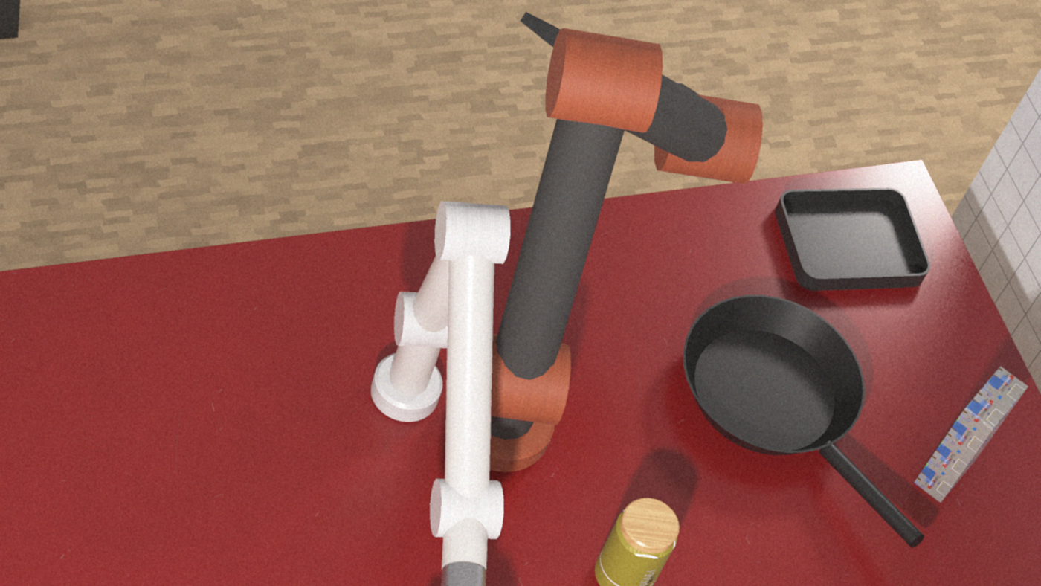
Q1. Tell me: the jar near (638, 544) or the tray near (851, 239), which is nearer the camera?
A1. Should be the jar.

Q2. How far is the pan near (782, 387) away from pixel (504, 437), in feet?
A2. I get 1.3 feet.

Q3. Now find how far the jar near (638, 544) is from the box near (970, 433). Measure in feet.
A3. The distance is about 1.5 feet.

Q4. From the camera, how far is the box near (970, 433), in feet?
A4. About 9.0 feet.

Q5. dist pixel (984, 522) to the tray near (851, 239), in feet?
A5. The distance is about 1.5 feet.

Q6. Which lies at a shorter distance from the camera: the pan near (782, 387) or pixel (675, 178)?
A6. The pan near (782, 387) is closer.

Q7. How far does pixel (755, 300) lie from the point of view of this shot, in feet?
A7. It's about 9.6 feet away.

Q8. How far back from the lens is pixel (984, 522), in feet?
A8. 9.3 feet from the camera.

